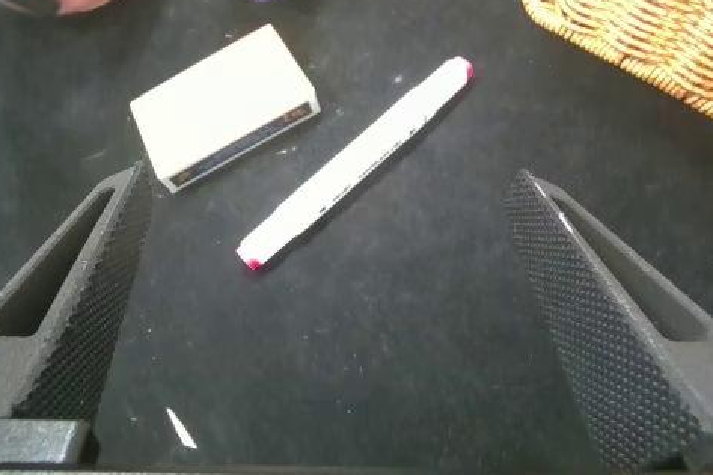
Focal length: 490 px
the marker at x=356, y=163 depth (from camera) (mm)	239
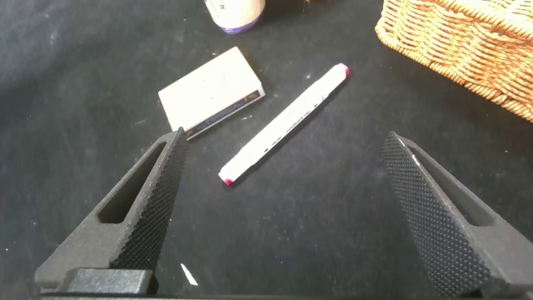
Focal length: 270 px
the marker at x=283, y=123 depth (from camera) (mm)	237
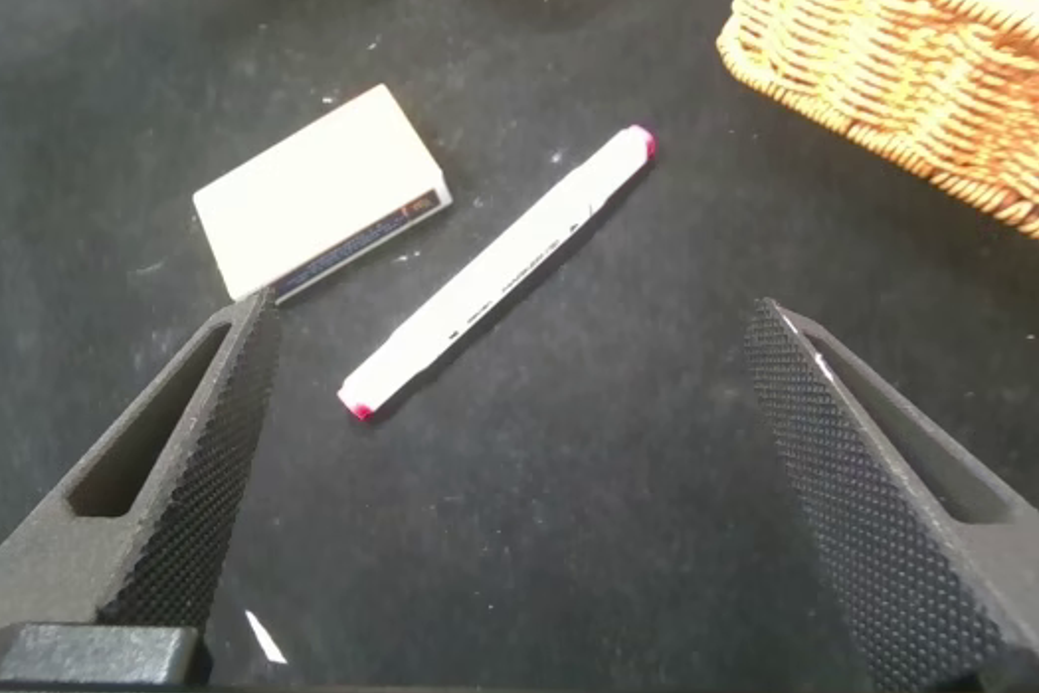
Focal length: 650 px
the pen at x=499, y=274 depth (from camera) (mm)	232
